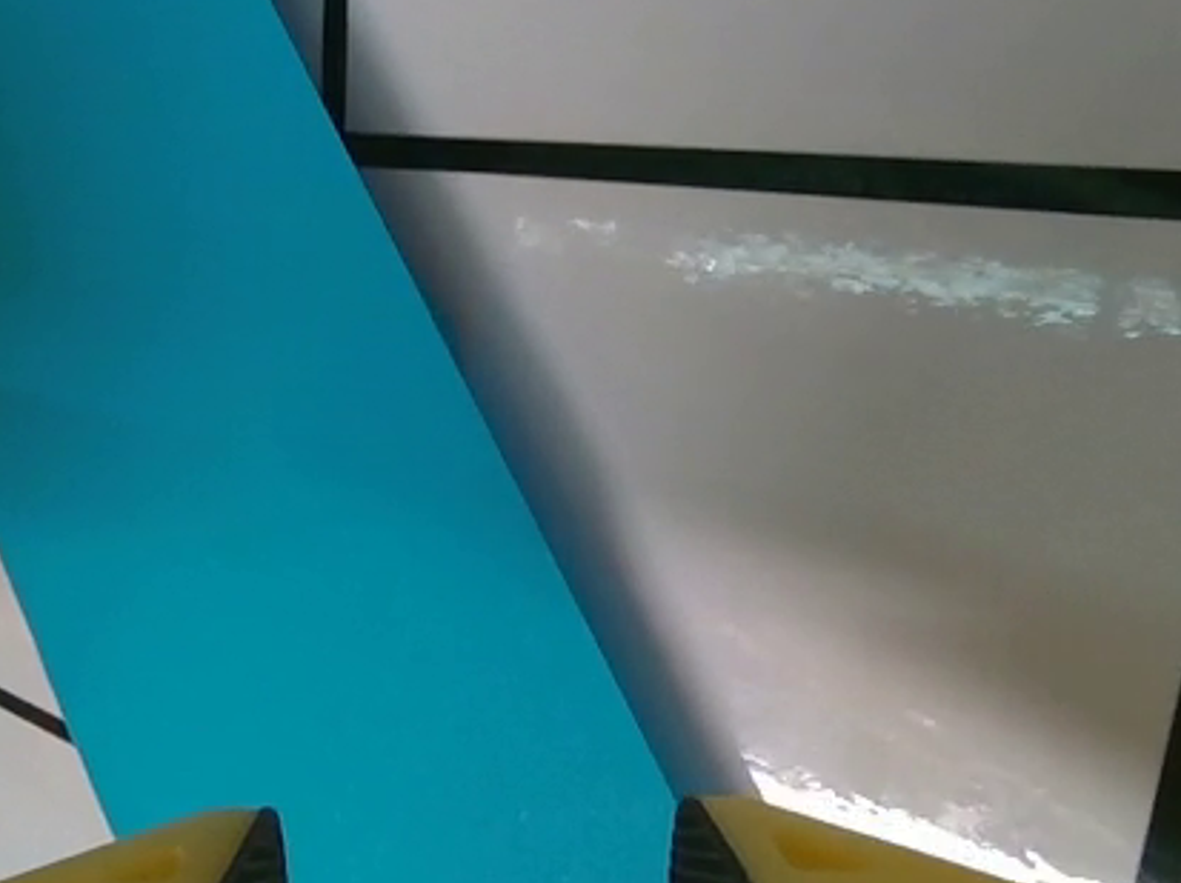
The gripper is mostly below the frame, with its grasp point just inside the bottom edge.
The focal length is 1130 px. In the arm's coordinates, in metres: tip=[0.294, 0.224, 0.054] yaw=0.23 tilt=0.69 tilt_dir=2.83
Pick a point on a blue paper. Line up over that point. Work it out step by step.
Blue paper: pixel (293, 590)
Where the gripper would land: (660, 732)
Error right in the image ≈ -0.050 m
Error up in the image ≈ 0.010 m
Image right, in the arm's axes = (cos(yaw), sin(yaw)) = (cos(0.23), sin(0.23)) = (0.974, 0.228)
Image up, in the arm's axes = (-sin(yaw), cos(yaw)) = (-0.228, 0.974)
Move = error right × image right + error up × image up = -0.050 × (0.974, 0.228) + 0.010 × (-0.228, 0.974) = (-0.051, -0.002) m
Target = tip + move = (0.294, 0.224) + (-0.051, -0.002) = (0.243, 0.222) m
Length of the move = √((-0.051)² + (-0.002)²) = 0.051 m
Already lined up (within 0.02 m)? 0.051 ≥ 0.02, so no
